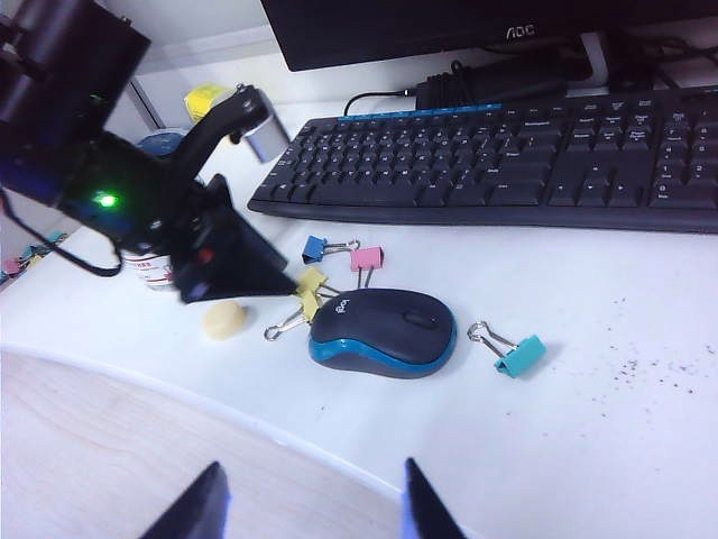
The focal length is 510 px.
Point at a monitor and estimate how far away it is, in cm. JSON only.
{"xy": [449, 28], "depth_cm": 45.3}
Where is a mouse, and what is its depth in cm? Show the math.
Position in the image: (384, 331)
Edge pixels: (309, 325), (455, 339)
Apparent size = √((455 − 309)² + (339 − 325)²) = 147 px
Actual size ≈ 9.5 cm
Distance from the camera = focal length × actual size ÷ apparent size = 510 × 9.5 ÷ 147 = 33.0 cm
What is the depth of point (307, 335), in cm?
37.2
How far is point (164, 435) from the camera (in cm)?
42.3
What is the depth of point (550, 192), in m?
0.37
